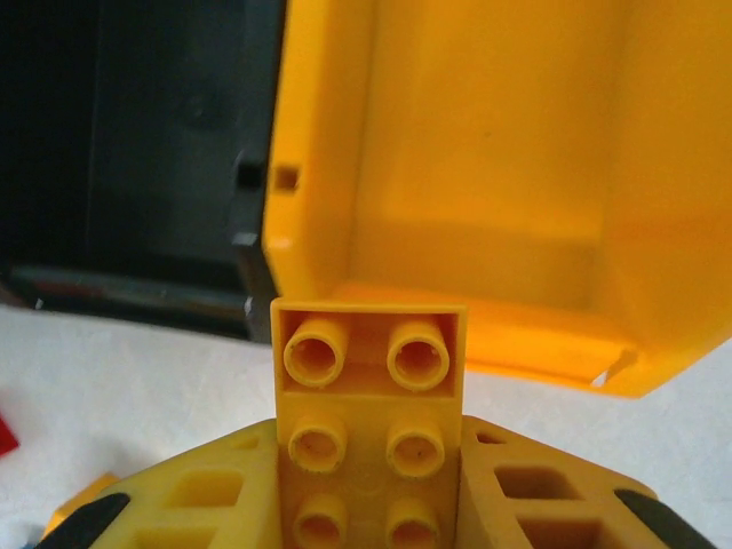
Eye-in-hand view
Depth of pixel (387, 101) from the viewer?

180 millimeters.

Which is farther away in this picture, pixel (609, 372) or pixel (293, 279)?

Pixel (609, 372).

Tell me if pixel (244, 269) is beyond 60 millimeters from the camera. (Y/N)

Y.

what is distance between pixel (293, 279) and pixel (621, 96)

144 millimeters.

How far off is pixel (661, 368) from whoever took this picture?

131 millimeters.

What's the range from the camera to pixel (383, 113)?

181 millimeters.

